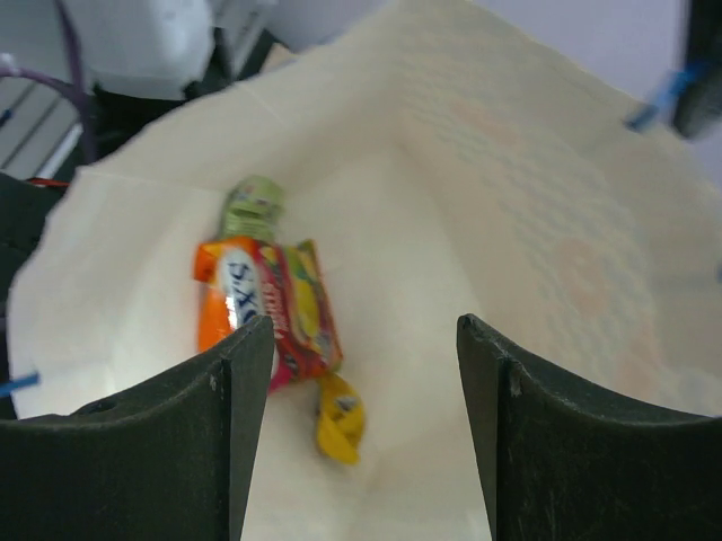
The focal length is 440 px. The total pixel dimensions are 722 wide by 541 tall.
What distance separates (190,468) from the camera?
80 millimetres

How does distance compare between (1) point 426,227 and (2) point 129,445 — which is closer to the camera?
(2) point 129,445

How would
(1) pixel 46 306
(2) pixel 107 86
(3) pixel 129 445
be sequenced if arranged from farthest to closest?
(2) pixel 107 86 → (1) pixel 46 306 → (3) pixel 129 445

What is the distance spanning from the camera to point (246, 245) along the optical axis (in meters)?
0.35

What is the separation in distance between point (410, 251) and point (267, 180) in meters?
0.15

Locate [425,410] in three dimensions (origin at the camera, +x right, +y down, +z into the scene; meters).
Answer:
(0.056, 0.131, 0.432)

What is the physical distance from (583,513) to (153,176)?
0.775 feet

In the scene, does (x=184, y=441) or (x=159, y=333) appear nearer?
(x=184, y=441)

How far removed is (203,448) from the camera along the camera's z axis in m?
0.09

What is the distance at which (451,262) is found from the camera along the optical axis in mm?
427

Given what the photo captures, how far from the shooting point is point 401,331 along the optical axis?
0.44 metres

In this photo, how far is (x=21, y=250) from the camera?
0.30 metres

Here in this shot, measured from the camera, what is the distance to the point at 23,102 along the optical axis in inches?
13.28

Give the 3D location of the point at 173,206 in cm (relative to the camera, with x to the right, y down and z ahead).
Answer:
(-12.1, -4.3, 27.3)

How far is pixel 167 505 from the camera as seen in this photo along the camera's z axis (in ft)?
0.24

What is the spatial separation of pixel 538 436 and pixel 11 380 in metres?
0.21

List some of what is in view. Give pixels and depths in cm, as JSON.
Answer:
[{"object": "orange packet", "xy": [243, 304], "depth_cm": 32.1}]

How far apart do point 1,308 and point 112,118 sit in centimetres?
13.6
